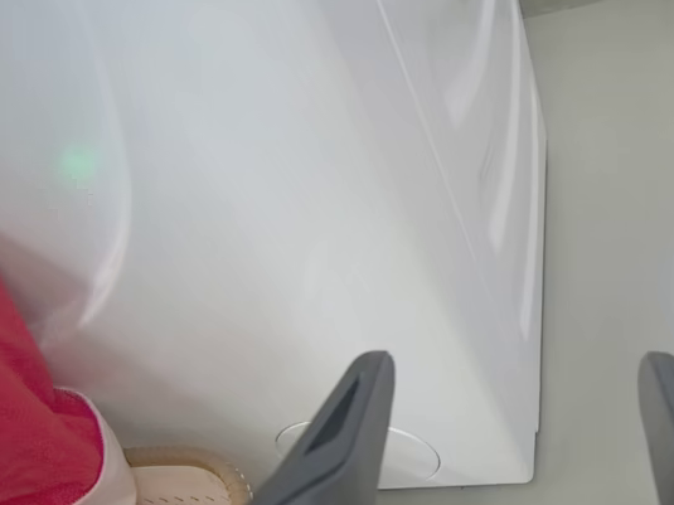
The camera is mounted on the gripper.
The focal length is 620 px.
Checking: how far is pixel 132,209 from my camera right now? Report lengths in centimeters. 26.5cm.
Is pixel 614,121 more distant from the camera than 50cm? Yes.
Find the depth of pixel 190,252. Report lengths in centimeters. Its depth is about 27.6cm.
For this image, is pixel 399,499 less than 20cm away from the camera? No.
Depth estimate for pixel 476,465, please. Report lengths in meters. 0.373m from the camera.
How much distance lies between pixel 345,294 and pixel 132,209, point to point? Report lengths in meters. My estimate is 0.089m.
